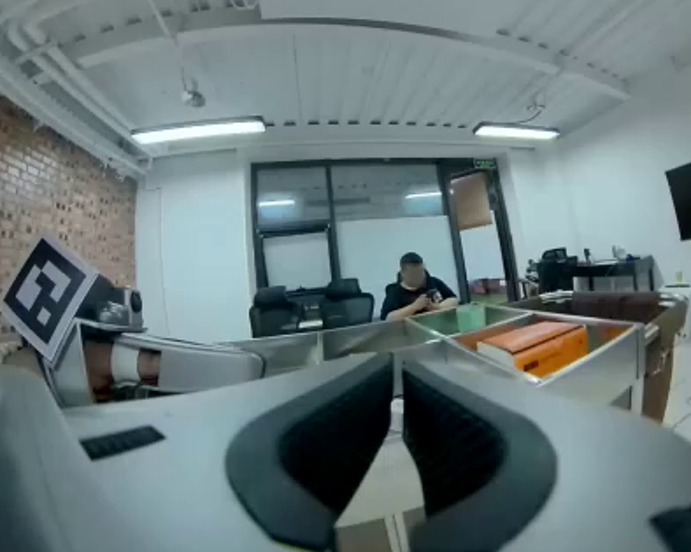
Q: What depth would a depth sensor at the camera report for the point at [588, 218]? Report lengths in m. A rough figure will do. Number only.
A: 2.4
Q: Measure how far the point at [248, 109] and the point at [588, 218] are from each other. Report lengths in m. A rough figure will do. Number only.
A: 4.2
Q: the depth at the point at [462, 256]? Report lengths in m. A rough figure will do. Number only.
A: 3.3
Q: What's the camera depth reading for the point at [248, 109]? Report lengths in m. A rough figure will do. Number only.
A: 2.3
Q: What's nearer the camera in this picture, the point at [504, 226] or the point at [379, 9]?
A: point at [379, 9]
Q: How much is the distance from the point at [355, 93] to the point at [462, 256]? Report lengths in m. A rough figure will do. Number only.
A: 2.4
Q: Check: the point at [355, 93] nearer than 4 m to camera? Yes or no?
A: yes
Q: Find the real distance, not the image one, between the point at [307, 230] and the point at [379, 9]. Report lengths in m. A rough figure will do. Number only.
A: 2.5
